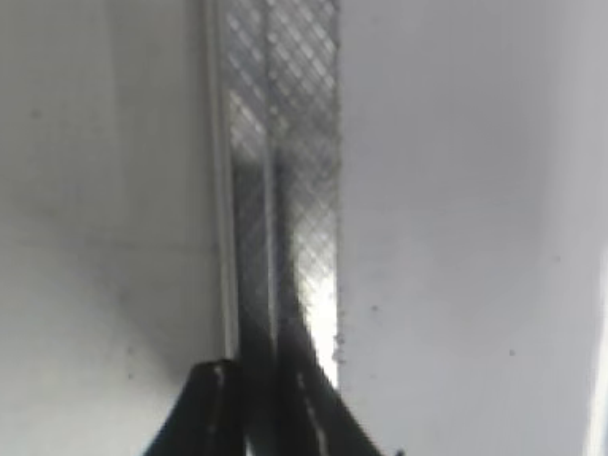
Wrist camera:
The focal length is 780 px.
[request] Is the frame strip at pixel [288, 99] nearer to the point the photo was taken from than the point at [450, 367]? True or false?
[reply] true
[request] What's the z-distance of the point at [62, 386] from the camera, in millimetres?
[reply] 118 millimetres
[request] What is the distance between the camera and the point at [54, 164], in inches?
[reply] 4.2 inches
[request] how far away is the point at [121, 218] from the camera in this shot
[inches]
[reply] 4.4 inches
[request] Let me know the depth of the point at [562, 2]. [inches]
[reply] 4.6 inches
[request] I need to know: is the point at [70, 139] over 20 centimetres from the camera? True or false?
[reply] false
